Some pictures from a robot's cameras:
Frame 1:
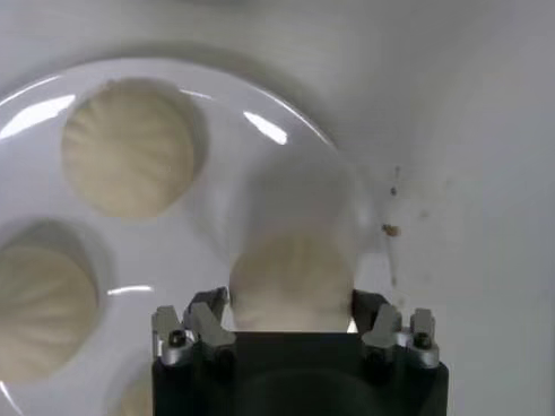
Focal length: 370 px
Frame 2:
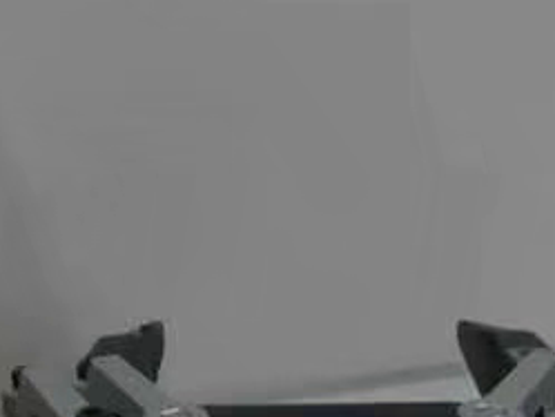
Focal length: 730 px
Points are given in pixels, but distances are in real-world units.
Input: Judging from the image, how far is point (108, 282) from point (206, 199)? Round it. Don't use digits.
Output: five inches
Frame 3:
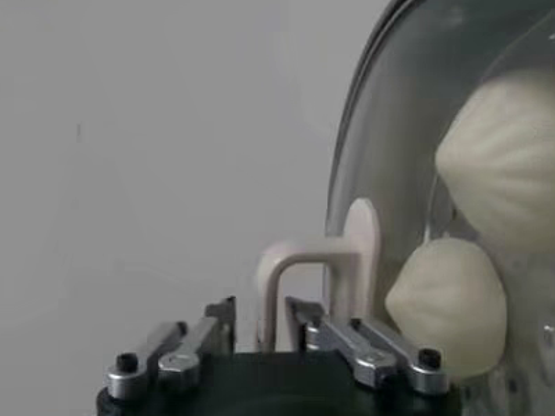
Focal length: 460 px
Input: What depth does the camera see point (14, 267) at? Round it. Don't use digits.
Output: twenty inches
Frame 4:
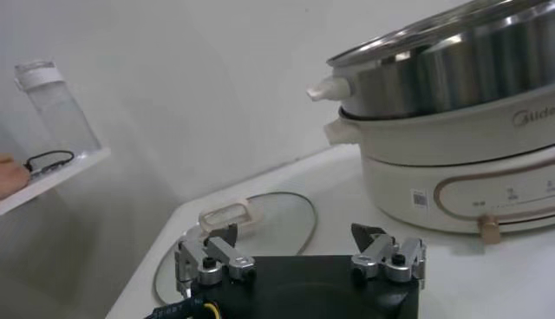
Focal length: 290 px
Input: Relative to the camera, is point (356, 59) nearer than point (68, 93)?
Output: yep
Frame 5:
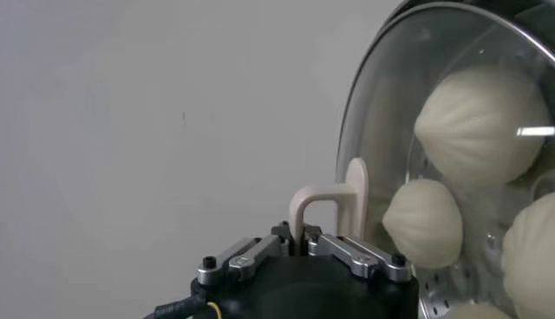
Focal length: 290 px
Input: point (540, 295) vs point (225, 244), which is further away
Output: point (225, 244)
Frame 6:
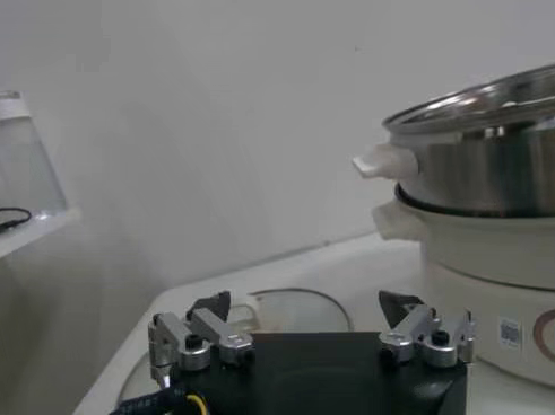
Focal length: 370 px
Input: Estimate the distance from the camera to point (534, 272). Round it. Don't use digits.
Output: ten inches
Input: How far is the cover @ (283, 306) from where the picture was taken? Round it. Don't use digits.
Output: twenty-one inches
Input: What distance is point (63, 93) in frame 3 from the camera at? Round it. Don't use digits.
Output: twenty inches
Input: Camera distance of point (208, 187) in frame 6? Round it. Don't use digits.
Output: twenty-seven inches
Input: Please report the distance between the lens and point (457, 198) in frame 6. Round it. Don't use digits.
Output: eleven inches
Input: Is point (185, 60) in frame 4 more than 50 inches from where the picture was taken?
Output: nope
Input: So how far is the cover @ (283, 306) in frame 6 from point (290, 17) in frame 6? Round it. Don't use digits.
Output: eighteen inches
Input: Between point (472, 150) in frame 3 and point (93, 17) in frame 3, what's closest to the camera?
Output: point (472, 150) in frame 3
